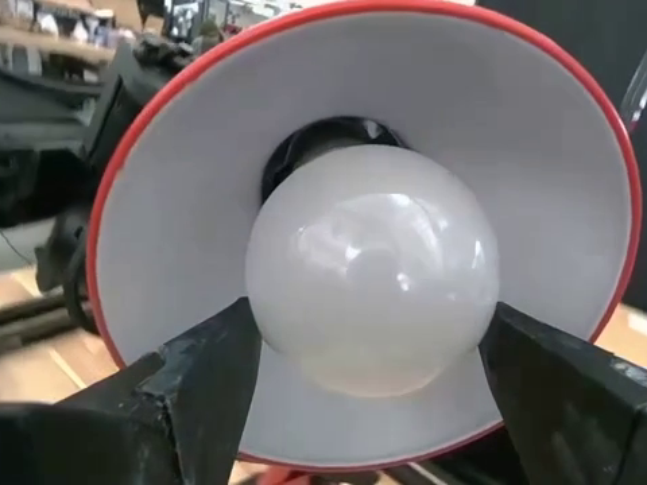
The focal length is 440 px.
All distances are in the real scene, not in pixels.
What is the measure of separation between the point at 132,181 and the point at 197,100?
0.024 metres

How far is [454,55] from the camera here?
0.310 feet

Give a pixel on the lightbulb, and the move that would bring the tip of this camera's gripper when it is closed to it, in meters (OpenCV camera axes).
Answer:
(368, 271), offset (-0.003, -0.013, -0.023)

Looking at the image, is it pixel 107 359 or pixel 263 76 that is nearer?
pixel 263 76

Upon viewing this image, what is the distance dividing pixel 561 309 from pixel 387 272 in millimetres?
72

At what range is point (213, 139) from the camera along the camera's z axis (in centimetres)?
10.5

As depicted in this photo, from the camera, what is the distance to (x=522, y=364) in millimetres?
84

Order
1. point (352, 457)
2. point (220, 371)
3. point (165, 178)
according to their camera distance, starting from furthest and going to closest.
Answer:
1. point (352, 457)
2. point (165, 178)
3. point (220, 371)

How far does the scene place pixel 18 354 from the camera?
56.1 centimetres

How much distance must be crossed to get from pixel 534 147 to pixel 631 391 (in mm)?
69

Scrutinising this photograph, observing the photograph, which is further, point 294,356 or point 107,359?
point 107,359

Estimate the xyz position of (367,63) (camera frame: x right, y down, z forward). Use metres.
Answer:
(0.010, -0.040, 0.097)

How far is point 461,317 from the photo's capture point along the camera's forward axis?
0.087m

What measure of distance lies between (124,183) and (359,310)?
0.061m

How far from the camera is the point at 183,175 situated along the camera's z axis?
0.356 ft

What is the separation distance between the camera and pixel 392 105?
0.359 feet

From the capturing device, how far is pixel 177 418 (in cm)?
6.1

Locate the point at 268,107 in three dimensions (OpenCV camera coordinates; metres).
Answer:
(-0.013, -0.032, 0.104)
